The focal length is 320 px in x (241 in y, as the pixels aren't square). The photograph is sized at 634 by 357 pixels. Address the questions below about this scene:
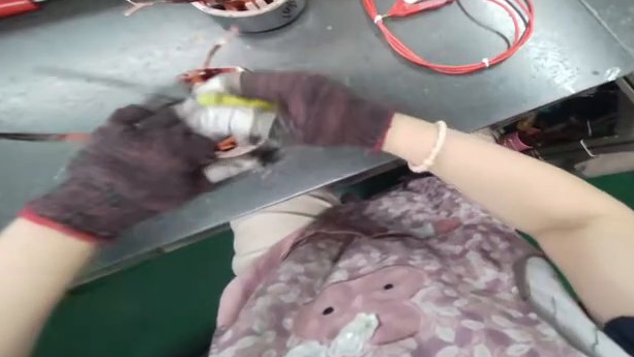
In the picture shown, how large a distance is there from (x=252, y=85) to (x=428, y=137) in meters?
0.144

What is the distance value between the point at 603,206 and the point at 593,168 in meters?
0.463

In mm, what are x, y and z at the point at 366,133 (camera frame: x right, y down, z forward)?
(37, -45, 251)

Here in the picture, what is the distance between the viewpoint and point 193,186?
32.0cm

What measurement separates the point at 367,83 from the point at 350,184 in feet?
2.177

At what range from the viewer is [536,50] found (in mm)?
302

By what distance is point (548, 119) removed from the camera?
748mm

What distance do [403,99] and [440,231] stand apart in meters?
0.219

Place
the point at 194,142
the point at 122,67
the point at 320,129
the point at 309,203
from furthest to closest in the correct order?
the point at 309,203 → the point at 122,67 → the point at 194,142 → the point at 320,129

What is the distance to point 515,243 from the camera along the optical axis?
333mm

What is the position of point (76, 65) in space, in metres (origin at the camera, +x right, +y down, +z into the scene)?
(-0.266, -0.175, 0.431)

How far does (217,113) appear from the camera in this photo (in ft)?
0.779

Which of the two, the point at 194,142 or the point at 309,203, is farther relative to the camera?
the point at 309,203

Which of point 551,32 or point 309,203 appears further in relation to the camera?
point 309,203

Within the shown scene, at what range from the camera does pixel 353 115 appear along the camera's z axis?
244 mm

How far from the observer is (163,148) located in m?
0.291

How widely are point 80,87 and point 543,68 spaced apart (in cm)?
52.9

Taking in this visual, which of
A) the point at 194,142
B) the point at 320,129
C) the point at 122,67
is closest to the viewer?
the point at 320,129

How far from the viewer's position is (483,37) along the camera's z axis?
310 mm

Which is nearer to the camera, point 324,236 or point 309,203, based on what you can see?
point 324,236

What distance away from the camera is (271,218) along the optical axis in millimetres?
534

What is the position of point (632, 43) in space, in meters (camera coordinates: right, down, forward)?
(0.374, -0.206, 0.271)

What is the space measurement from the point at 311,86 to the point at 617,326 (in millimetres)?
265
